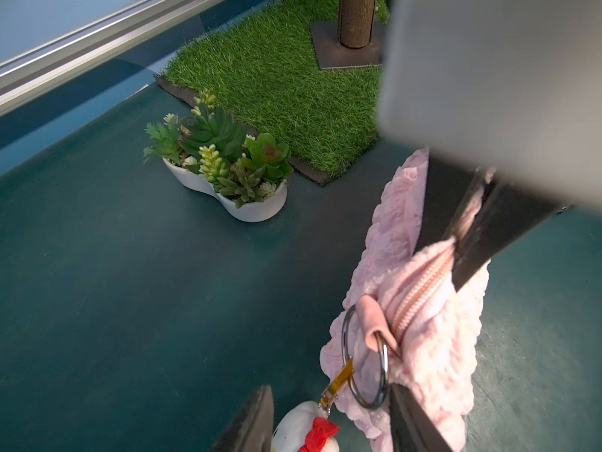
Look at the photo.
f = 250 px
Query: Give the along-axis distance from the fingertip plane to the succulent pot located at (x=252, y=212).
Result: Something like 19.3 cm.
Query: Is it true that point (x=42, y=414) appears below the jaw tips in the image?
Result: Yes.
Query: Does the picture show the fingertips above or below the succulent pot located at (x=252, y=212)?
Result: In the picture, the fingertips are below the succulent pot located at (x=252, y=212).
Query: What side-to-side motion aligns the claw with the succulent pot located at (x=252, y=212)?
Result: About 8.6 cm left.
